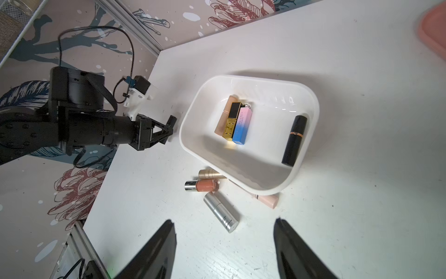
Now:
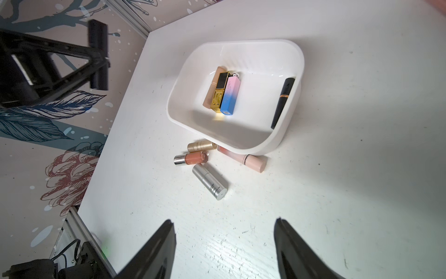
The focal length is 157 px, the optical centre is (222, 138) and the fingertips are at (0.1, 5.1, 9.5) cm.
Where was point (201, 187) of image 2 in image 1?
[212, 216]
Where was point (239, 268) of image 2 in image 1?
out of view
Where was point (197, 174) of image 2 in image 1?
[209, 204]
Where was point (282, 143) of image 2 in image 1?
[294, 179]
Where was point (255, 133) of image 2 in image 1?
[267, 167]
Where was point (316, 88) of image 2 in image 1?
[328, 127]
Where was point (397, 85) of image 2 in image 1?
[409, 133]
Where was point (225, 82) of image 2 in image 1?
[237, 112]
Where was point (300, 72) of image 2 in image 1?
[316, 116]
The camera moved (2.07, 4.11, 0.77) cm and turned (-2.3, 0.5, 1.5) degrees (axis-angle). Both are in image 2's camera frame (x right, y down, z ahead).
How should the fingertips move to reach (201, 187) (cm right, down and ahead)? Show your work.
In image 1: (212, 216)
Lens distortion: small, but non-square pixels can throw off triangulation
Depth: about 29.9 cm
Right of the camera: about -4.0 cm
Down from the camera: about 8.8 cm
From the fingertips = (right, down, depth) - fingertips = (-4.0, 8.8, 29.9) - (0.1, 5.1, 9.5) = (-4.1, 3.7, 20.4) cm
Between the fingers? no
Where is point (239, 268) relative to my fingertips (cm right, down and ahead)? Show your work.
In image 1: out of view, so can't triangulate
Depth: about 22.6 cm
Right of the camera: about 2.4 cm
Down from the camera: about 17.6 cm
From the fingertips = (right, down, depth) - fingertips = (2.4, 17.6, 22.6) - (0.1, 5.1, 9.5) = (2.3, 12.5, 13.1) cm
Between the fingers? no
